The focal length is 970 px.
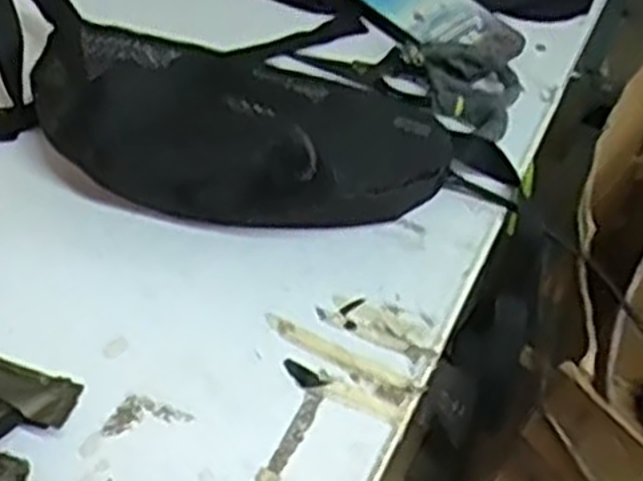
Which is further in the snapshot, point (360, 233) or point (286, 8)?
point (286, 8)

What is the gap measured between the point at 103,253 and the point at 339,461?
204 mm

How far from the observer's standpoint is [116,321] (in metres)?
0.581

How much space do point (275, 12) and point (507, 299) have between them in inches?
11.82

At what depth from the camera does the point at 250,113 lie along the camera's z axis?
2.061ft

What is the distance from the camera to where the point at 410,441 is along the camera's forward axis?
1.202 m

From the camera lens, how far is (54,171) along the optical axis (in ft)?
2.169

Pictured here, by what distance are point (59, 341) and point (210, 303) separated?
9.4 centimetres

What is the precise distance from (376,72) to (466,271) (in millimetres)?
188

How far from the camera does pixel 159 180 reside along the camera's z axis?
601mm

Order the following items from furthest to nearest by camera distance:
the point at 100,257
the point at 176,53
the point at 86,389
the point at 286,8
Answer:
the point at 286,8
the point at 176,53
the point at 100,257
the point at 86,389

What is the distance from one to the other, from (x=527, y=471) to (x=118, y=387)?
1.557 ft

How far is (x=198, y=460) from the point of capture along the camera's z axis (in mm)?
527

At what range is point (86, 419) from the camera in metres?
0.539

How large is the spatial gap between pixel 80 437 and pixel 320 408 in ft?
0.453

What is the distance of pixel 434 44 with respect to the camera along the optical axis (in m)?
0.758

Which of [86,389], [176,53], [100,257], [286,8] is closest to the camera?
[86,389]

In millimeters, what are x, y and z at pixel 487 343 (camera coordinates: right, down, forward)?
(128, 79, 745)

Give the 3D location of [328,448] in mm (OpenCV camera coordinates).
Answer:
(4, 118, 542)

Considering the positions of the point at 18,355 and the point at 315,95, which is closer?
the point at 18,355

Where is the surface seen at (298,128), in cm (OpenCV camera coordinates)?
(-1.5, -7.1, 62.1)

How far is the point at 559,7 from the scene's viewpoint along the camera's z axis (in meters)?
0.816

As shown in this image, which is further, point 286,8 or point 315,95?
point 286,8
